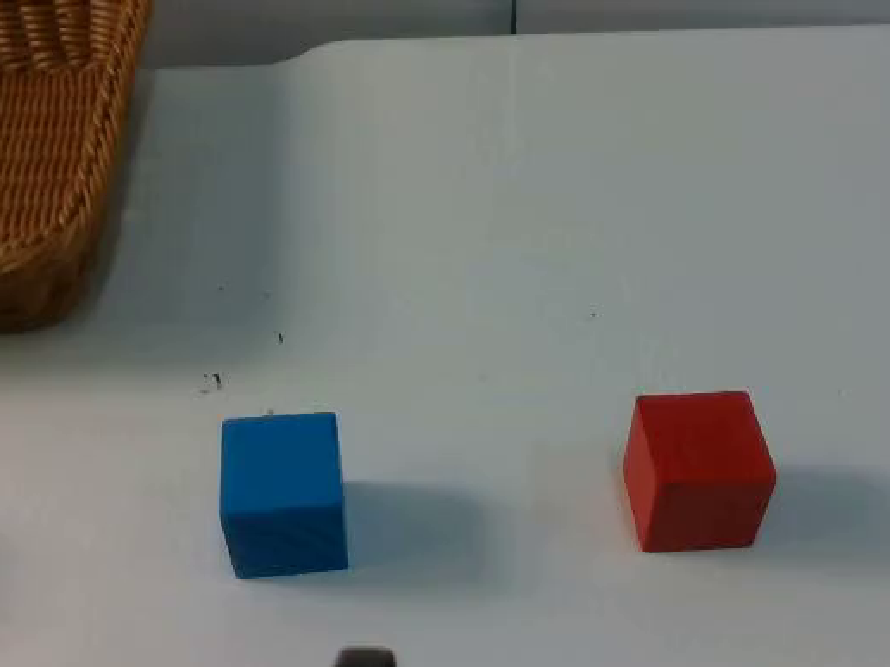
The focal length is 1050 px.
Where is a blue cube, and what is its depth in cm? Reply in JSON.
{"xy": [283, 493], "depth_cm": 42.0}
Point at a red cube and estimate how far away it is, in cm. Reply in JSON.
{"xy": [699, 469], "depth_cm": 42.5}
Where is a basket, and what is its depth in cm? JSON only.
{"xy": [7, 192], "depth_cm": 62.7}
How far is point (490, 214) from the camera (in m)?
0.618
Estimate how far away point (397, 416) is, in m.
0.516
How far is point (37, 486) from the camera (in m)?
0.491
